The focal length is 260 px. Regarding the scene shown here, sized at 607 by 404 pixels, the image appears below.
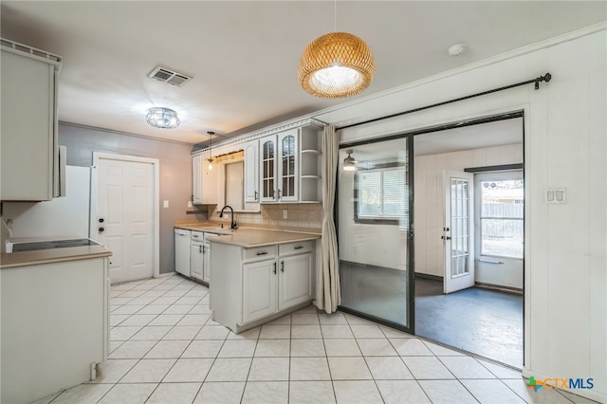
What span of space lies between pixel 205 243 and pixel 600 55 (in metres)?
4.55

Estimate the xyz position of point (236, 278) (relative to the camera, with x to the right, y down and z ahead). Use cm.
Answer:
(-69, 78, 268)

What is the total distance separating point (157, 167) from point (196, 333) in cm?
326

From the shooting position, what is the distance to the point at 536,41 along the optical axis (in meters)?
1.93

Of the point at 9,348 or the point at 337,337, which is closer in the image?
the point at 9,348

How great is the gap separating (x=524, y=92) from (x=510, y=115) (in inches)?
6.9

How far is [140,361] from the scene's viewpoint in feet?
7.10

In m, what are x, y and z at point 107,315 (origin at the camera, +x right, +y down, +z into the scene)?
(-1.51, 0.87, 2.02)

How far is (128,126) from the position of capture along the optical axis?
4094 mm

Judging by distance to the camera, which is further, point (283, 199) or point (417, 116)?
point (283, 199)

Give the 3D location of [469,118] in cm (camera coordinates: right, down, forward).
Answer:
(146, -74, 230)

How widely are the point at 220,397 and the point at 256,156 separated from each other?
9.65ft

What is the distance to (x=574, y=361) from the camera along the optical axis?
182 centimetres

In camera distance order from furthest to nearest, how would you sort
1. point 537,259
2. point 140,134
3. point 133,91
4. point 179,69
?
point 140,134 > point 133,91 > point 179,69 > point 537,259

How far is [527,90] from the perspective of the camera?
2008 mm

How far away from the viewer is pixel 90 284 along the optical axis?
1.95m

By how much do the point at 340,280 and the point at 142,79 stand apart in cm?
307

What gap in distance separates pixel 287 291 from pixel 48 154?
247 centimetres

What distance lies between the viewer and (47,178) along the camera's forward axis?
6.24 feet

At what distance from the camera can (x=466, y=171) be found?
4.60 meters

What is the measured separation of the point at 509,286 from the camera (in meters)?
4.19

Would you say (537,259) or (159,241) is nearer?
(537,259)

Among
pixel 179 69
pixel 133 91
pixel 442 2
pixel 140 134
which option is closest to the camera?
pixel 442 2
